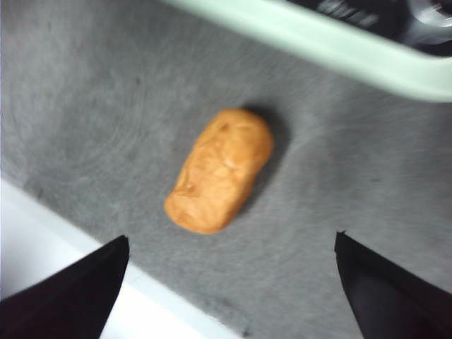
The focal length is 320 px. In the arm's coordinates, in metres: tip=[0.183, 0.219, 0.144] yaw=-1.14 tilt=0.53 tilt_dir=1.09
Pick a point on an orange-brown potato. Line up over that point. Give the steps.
Orange-brown potato: at (231, 150)
Going straight down, the gripper lands at: (286, 215)
Error right in the picture ≈ -0.026 m
Error up in the picture ≈ 0.044 m
Picture right, in the arm's axes = (cos(yaw), sin(yaw)) = (cos(-1.14), sin(-1.14)) = (0.418, -0.909)
Picture up, in the arm's axes = (-sin(yaw), cos(yaw)) = (0.909, 0.418)
Move = error right × picture right + error up × picture up = -0.026 × (0.418, -0.909) + 0.044 × (0.909, 0.418) = (0.029, 0.042) m
Target = tip + move = (0.183, 0.219) + (0.029, 0.042) = (0.212, 0.261) m
Length of the move = √(0.029² + 0.042²) = 0.051 m
Lined up before moving (within 0.02 m)? 0.051 ≥ 0.02, so no
